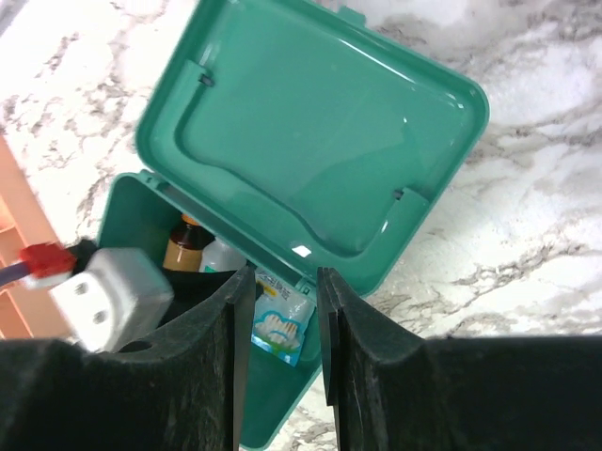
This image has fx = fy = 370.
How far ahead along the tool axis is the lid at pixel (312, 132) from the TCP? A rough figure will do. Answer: 6 in.
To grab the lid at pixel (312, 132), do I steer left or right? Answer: Right.
